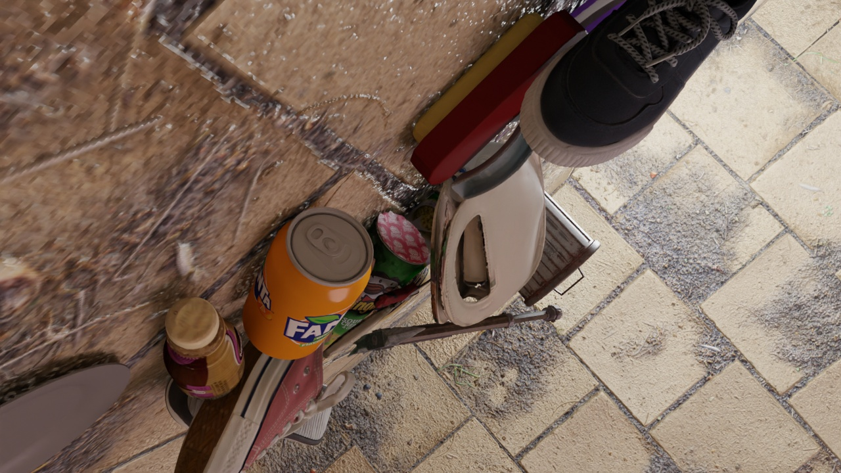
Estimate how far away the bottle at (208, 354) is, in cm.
46.1
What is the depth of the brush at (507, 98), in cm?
49.9
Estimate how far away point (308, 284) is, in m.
0.46
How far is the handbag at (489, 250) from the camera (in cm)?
67.5
